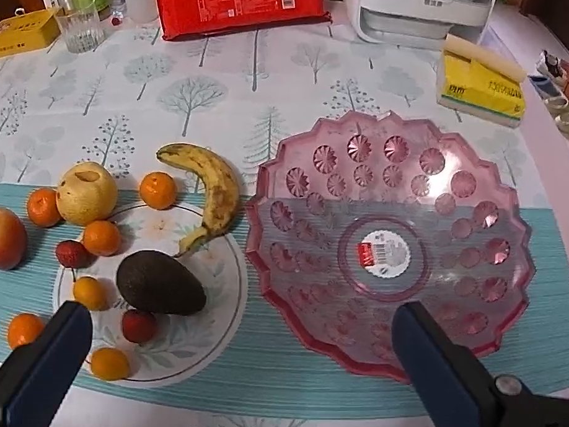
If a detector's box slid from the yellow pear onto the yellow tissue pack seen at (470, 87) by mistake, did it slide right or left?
right
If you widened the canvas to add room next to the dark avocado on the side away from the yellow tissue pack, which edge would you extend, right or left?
left
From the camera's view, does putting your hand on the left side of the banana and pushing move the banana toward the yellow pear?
no
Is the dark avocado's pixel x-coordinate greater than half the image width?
no
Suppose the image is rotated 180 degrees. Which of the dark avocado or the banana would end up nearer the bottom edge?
the banana
